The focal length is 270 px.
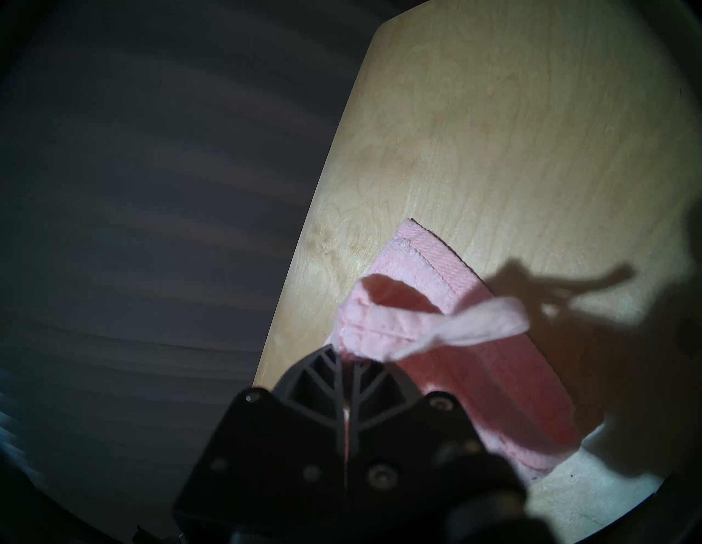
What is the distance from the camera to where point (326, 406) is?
0.082 meters

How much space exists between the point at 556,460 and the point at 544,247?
0.102m

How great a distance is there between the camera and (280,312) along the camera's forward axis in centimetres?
47.4

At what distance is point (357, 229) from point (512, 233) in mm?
174

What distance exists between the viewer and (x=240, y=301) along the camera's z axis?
105.7 centimetres

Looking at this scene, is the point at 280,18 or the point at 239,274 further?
the point at 239,274

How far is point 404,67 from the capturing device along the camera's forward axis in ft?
0.888

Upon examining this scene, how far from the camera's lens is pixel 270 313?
113.5cm

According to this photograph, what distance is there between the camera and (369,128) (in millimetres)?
314

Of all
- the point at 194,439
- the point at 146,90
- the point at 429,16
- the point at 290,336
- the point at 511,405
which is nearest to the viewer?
the point at 511,405

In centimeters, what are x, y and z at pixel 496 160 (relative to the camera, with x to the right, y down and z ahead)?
(9.7, -7.1, 16.2)

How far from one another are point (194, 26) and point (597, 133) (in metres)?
0.956

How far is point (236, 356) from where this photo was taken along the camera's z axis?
45.80 inches

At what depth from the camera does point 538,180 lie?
137 mm

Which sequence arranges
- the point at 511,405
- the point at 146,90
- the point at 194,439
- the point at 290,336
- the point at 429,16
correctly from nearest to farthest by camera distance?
the point at 511,405 → the point at 429,16 → the point at 290,336 → the point at 146,90 → the point at 194,439

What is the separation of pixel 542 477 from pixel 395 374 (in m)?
0.092

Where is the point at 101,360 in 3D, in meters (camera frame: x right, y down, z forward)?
(-1.011, 0.372, 0.919)

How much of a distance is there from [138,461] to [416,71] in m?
2.065

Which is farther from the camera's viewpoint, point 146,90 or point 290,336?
point 146,90

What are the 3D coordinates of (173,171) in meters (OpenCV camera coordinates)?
(-0.537, -0.304, 0.761)

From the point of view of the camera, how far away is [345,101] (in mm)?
852

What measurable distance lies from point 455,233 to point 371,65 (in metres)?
0.307

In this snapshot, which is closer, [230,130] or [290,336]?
[290,336]
